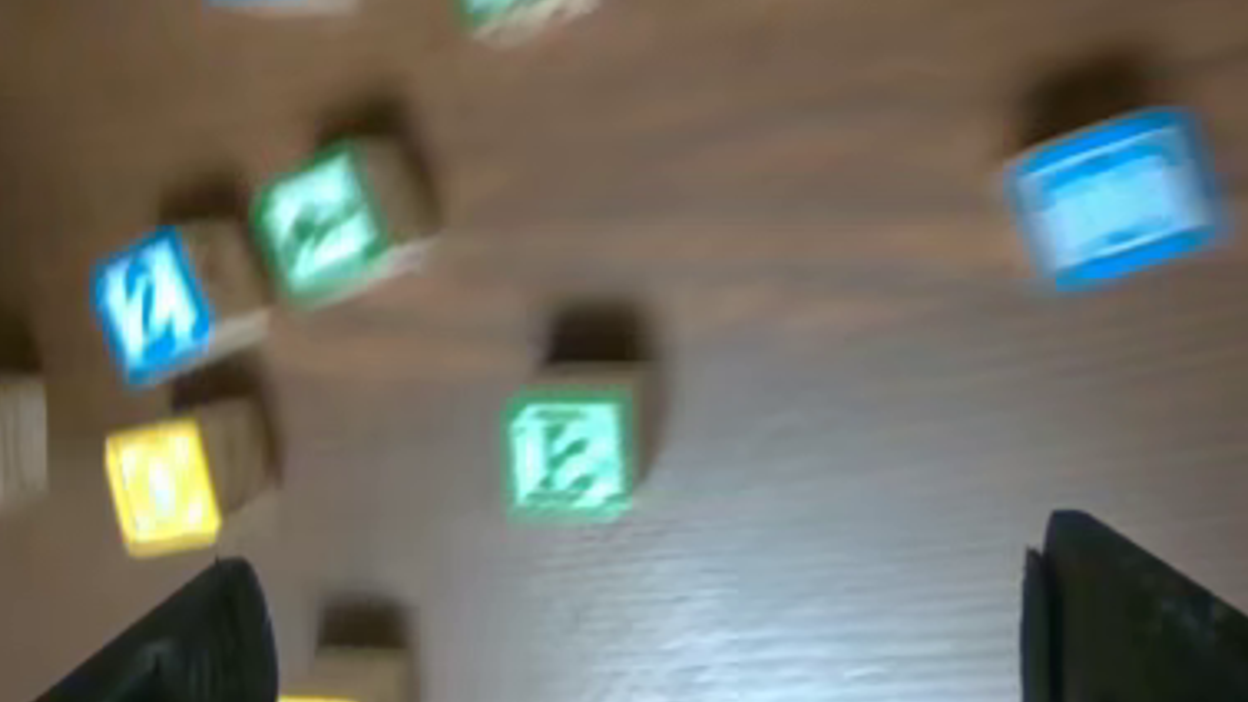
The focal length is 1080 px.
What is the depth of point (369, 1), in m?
0.294
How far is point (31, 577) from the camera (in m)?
0.335
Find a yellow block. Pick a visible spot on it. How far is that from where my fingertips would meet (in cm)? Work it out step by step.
Where the fingertips would meet: at (620, 628), depth ≈ 9.5 cm
Yellow block: at (150, 455), depth ≈ 28.6 cm
Forward = object depth − fingertip depth = 28.6 − 9.5 = 19.1 cm
Right of the fingertips ≈ -12.6 cm
Down from the fingertips ≈ 2.4 cm
Distance = √(forward² + right² + down²) = √(19.1² + (-12.6)² + 2.4²) = 23.0 cm
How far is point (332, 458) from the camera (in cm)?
30.8
